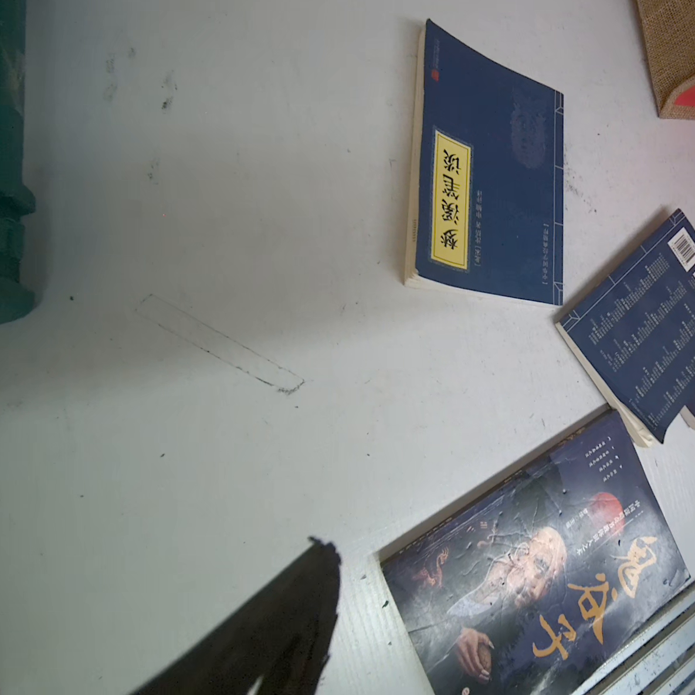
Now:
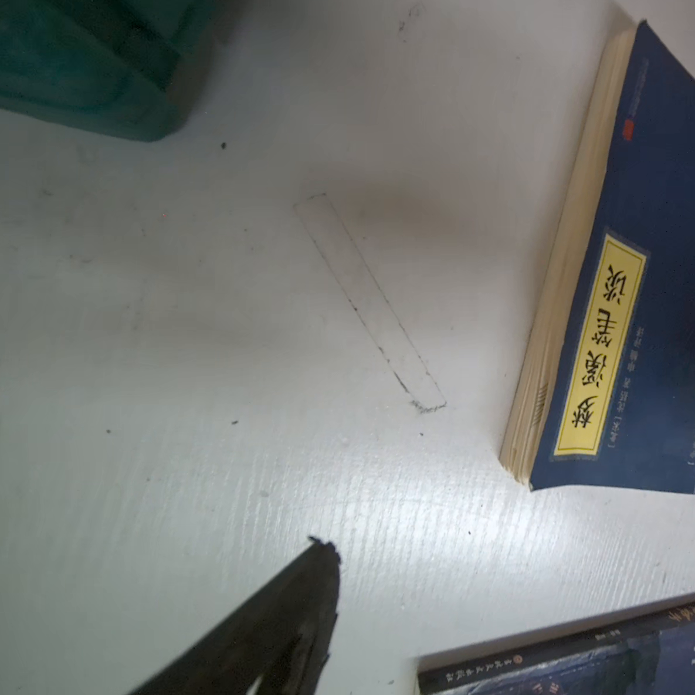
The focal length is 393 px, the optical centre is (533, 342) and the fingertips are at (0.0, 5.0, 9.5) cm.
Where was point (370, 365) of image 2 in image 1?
[235, 381]
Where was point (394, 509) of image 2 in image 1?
[303, 463]
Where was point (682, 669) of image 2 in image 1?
[584, 473]
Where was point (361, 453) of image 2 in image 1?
[259, 437]
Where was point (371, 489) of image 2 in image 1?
[279, 457]
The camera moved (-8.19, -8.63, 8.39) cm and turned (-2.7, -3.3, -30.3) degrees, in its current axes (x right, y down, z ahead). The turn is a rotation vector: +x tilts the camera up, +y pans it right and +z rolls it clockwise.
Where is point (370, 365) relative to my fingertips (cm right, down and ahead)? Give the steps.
Match in image 1: (235, 381)
Lens distortion: small
With the camera's turn undone = (235, 381) rotated by (2.7, 3.3, 30.3) degrees = (292, 218)
Disparity in y = 218 − 365 = -147 px
Pixels from centre = 218 − 342 = -124 px
Depth = (focal length × move down − pixels from centre × move ahead) ÷ disparity = (393 × (-8.63) − (-124) × 8.39) ÷ (-147) = (-3391.59 − (-1040.36)) ÷ (-147) = -2351.23 ÷ (-147) = 16.0 cm
Right of the camera = (x − centre x) × depth ÷ focal length = (370 − 533) × 16.0 ÷ 393 = -6.6 cm
Down from the camera = (y − centre y) × depth ÷ focal length = (365 − 342) × 16.0 ÷ 393 = 0.9 cm
Offset = (right, down, depth) − fingertips = (-6.6, 0.9, 16.0) − (0.0, 5.0, 9.5) = (-6.6, -4.1, 6.5) cm
Between the fingers? no
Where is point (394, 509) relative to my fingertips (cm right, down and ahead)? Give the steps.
Match in image 1: (303, 463)
Lens distortion: small
With the camera's turn undone = (303, 463) rotated by (2.7, 3.3, 30.3) degrees = (309, 319)
Disparity in y = 319 − 509 = -190 px
Pixels from centre = 319 − 342 = -23 px
Depth = (focal length × move down − pixels from centre × move ahead) ÷ disparity = (393 × (-8.63) − (-23) × 8.39) ÷ (-190) = (-3391.59 − (-192.97)) ÷ (-190) = -3198.62 ÷ (-190) = 16.8 cm
Right of the camera ≈ -5.9 cm
Down from the camera ≈ 6.7 cm
Offset = (right, down, depth) − fingertips = (-5.9, 6.7, 16.8) − (0.0, 5.0, 9.5) = (-5.9, 1.7, 7.3) cm
Between the fingers? no
